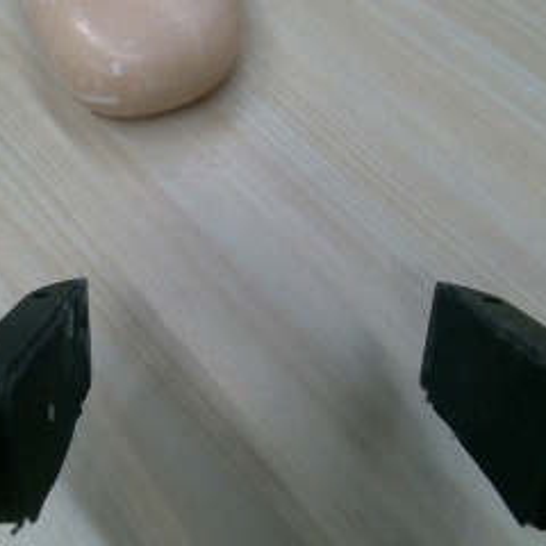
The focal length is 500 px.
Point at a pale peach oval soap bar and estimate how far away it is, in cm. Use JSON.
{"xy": [139, 53], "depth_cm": 11.8}
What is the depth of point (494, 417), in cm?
7.5
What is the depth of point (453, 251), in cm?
12.6
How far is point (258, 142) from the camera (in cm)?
13.7
